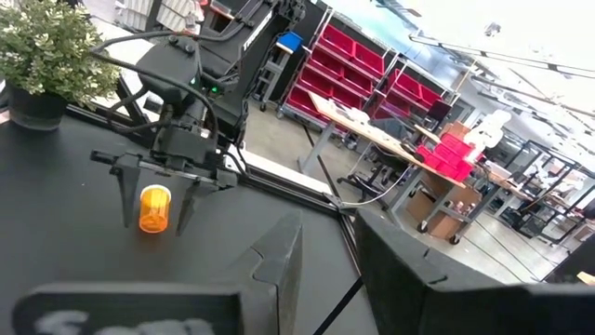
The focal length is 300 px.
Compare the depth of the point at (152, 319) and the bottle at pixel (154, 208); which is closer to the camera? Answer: The point at (152, 319), by the look of it.
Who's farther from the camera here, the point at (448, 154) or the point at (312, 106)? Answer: The point at (312, 106) is the farther one.
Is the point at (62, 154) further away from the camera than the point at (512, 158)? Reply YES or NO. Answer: NO
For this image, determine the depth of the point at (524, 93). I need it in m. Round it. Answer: It's 4.9 metres away.
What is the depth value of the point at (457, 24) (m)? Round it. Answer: It's 4.6 metres away.
